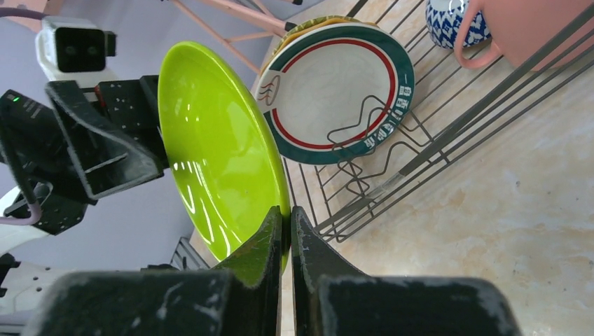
Query: How much extra depth does the spot at (576, 151) have over the spot at (197, 135)? (in cm) Tell me briefly.
Result: 5.6 centimeters, approximately.
Query: Any idea how far the spot at (450, 55) is from the spot at (197, 135)? (in cm) Tell me briefly.
Result: Around 36.2 centimeters, point to point.
Query: Let me know the depth of the spot at (230, 183). (in cm) Tell me briefly.
Result: 20.3 centimeters from the camera.
Query: What distance separates the spot at (230, 183) from the spot at (332, 210)? (in cm) Tell me briefly.
Result: They're about 28.9 centimeters apart.
Query: What depth would a depth sensor at the camera report for the spot at (450, 55)? (in cm) Tell me briefly.
Result: It's 40.4 centimeters away.
Query: How far from the camera would you say the spot at (332, 210) is? (in cm) Tell me briefly.
Result: It's roughly 46.9 centimeters from the lens.
Query: Please determine how far apart the spot at (355, 235) and the spot at (576, 151) are. (in cm) Tell me briefly.
Result: About 25.1 centimeters, straight-line.
Query: i need the depth for the spot at (355, 235)
(in cm) Tell me briefly.
Result: About 41.8 centimeters.
